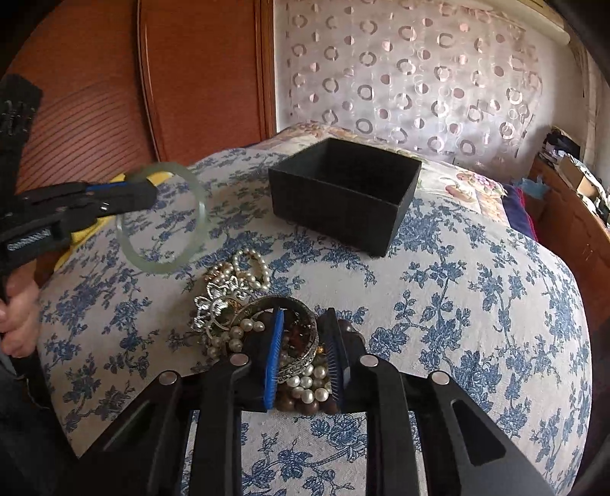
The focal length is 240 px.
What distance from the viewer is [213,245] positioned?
0.725 feet

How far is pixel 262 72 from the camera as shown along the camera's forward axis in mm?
1003

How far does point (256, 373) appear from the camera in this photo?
0.074 metres

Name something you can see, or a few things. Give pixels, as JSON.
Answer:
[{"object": "metal bangle", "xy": [301, 343]}]

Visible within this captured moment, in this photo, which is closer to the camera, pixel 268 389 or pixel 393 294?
pixel 268 389

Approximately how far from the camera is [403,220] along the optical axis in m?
0.246

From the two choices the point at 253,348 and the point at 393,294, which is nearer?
the point at 253,348

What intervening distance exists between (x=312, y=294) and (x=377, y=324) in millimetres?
54

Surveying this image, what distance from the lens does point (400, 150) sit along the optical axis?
113.6 centimetres

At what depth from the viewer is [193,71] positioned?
0.675 meters

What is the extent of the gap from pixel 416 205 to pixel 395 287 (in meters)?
0.141

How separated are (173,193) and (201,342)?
252mm

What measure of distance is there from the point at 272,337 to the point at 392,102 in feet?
6.906

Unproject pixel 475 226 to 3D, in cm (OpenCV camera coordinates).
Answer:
(22.0, -3.9, 24.0)

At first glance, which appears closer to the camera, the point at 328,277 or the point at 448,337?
the point at 448,337

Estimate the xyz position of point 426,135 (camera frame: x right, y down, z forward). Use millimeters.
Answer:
(1035, -1028, 1597)

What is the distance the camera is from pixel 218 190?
300mm

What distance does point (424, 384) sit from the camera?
6.6 centimetres
